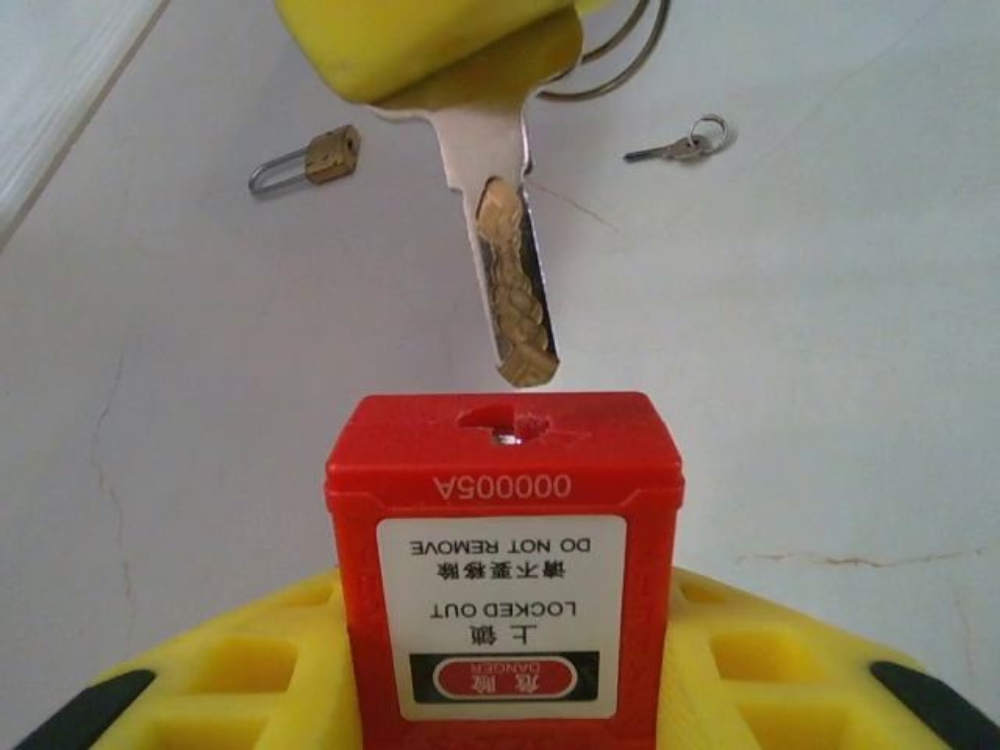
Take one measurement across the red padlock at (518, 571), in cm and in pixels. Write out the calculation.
Physical size ≈ 3.6 cm
Endpoints: (341, 571), (669, 571)
Apparent size = 669 - 341 = 328 px
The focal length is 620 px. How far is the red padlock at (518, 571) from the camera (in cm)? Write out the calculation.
Depth = focal length * physical size / apparent size = 620 * 3.6 / 328 = 6.8 cm
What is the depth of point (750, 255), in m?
0.221
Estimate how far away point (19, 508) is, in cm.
32.5
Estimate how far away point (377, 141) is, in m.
0.339
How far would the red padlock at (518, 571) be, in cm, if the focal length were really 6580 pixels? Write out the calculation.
Depth = focal length * physical size / apparent size = 6580 * 3.6 / 328 = 72.2 cm
